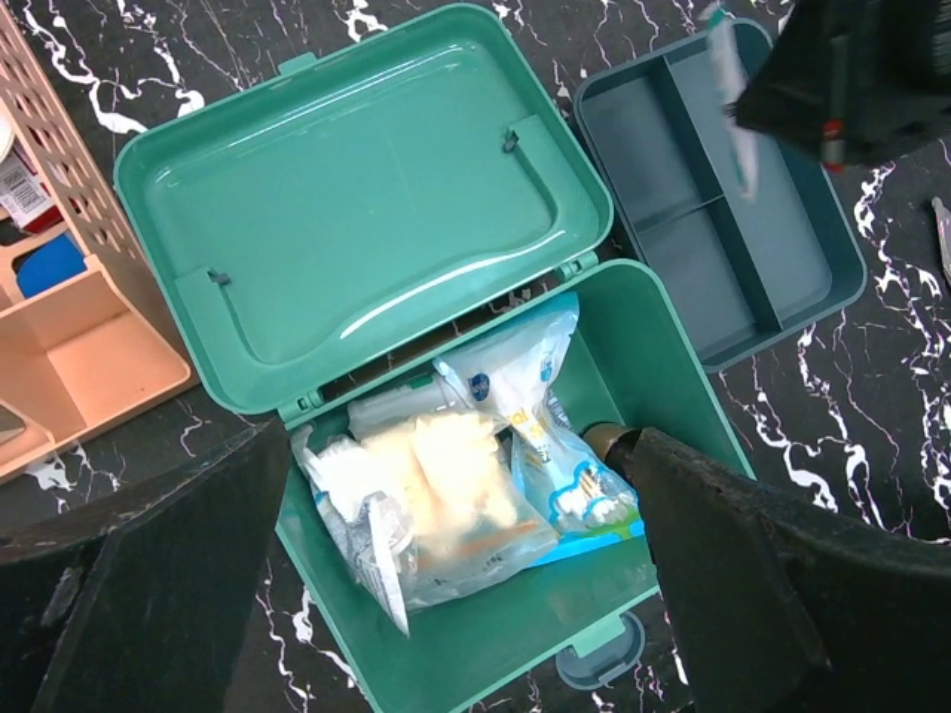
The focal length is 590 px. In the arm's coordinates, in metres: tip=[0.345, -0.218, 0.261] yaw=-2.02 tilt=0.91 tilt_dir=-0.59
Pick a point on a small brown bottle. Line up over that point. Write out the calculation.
Small brown bottle: at (608, 441)
Where the gripper would land: (405, 400)
Gap right in the image: about 0.121 m
Gap up in the image: about -0.026 m
Image right, in the arm's axes = (cos(yaw), sin(yaw)) = (cos(-2.02), sin(-2.02)) = (-0.434, -0.901)
Image up, in the arm's axes = (-sin(yaw), cos(yaw)) = (0.901, -0.434)
Move = gap right * image right + gap up * image up = 0.121 * (-0.434, -0.901) + (-0.026) * (0.901, -0.434) = (-0.076, -0.098) m
Target = tip + move = (0.345, -0.218) + (-0.076, -0.098) = (0.269, -0.316) m
Length of the move = sqrt((-0.076)^2 + (-0.098)^2) = 0.124 m
Already lined up (within 0.02 m)? 0.124 >= 0.02, so no
